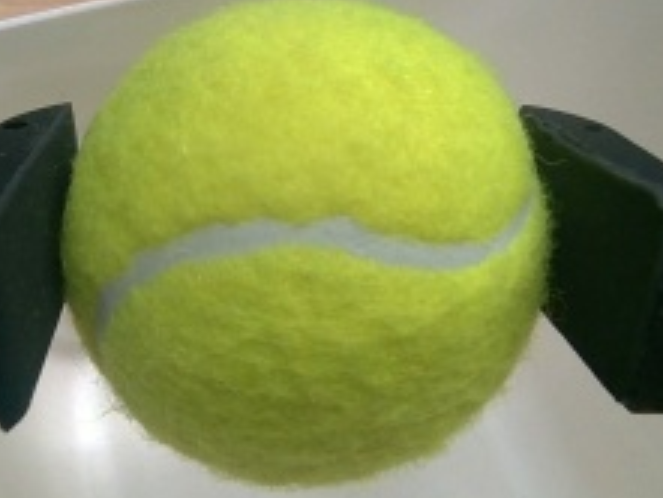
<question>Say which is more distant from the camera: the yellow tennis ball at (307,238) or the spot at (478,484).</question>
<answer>spot at (478,484)</answer>
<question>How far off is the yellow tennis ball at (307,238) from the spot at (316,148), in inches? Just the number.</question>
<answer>0.4</answer>
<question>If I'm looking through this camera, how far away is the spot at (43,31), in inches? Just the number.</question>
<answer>5.0</answer>
